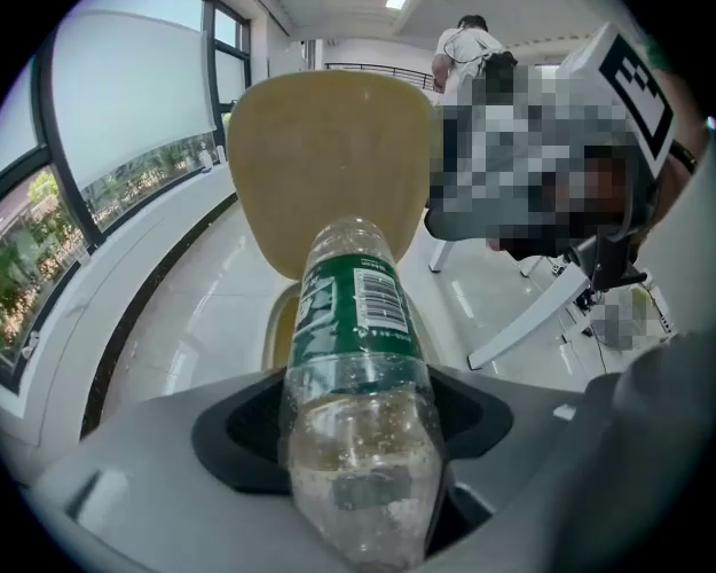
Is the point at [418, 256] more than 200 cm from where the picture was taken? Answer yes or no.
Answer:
no
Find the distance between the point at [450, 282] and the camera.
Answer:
Its depth is about 85.3 cm.
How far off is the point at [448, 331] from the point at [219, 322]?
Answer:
That's roughly 97.4 cm.
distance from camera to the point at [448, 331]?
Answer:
The camera is 66.4 cm from the point at [448, 331].
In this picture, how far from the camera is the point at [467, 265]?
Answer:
It's 95.6 cm away.
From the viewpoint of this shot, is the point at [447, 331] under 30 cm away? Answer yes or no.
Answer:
no
